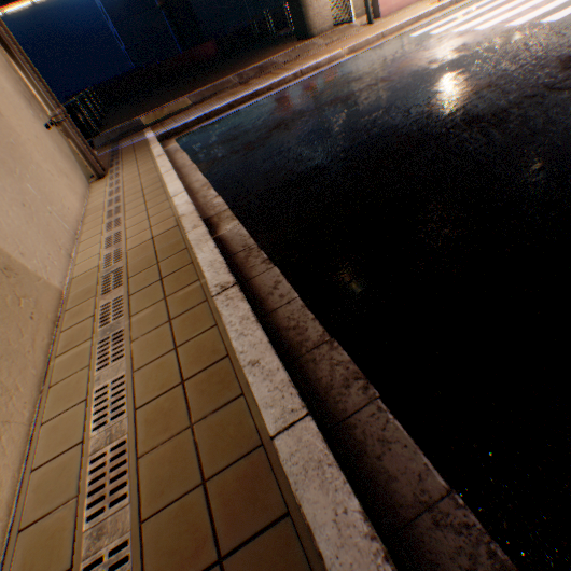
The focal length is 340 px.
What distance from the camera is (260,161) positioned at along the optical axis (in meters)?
5.57

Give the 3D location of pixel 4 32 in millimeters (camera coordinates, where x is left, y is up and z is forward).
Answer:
(4675, 4232, 5743)

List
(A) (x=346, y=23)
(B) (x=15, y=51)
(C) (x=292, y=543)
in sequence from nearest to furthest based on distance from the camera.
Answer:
(C) (x=292, y=543), (B) (x=15, y=51), (A) (x=346, y=23)

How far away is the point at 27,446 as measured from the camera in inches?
92.3

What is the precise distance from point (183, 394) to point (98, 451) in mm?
559

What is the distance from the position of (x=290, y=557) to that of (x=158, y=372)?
1441mm

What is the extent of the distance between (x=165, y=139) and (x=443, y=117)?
7.24 metres

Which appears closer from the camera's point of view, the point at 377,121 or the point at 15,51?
the point at 377,121

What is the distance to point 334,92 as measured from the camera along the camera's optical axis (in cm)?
728

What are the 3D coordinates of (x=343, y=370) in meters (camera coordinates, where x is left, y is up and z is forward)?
(-0.37, -0.52, 2.17)

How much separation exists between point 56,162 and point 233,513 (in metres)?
6.56

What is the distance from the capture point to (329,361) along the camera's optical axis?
88.8 inches

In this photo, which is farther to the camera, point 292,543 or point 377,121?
point 377,121

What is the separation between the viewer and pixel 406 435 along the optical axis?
1768mm

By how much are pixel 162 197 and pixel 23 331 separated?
284 cm

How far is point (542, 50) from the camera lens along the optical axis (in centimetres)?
508

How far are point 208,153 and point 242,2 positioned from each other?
2034 inches

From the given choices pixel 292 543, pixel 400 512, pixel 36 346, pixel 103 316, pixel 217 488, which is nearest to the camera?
pixel 292 543

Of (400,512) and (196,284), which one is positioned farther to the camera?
(196,284)

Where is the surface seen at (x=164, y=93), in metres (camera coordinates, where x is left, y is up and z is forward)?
(5.31, 8.50, 15.02)

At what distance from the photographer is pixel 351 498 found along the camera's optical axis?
1477mm

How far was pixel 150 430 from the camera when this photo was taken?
2.10m

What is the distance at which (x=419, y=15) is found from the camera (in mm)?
9915
